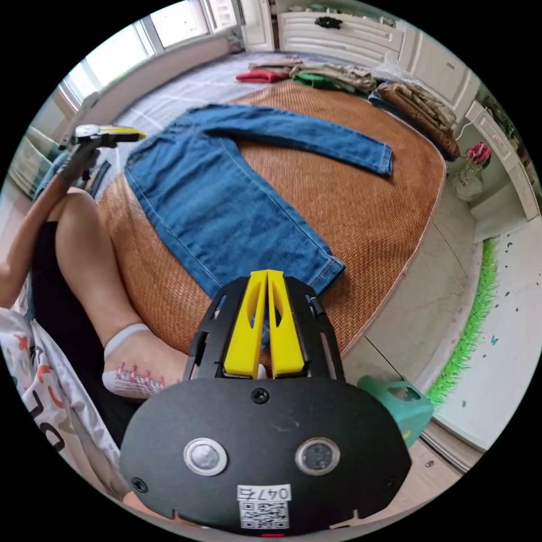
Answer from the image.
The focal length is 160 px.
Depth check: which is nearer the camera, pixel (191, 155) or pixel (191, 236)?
pixel (191, 236)

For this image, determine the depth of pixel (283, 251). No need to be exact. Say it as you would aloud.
twenty centimetres

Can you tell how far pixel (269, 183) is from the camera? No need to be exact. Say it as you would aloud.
twenty-four centimetres

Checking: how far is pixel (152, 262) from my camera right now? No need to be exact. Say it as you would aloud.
twenty-two centimetres

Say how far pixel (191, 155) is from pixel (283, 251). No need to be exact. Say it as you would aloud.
twenty-nine centimetres

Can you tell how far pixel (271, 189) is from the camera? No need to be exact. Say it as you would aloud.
twenty-three centimetres

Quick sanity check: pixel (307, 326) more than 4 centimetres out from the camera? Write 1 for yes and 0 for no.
1

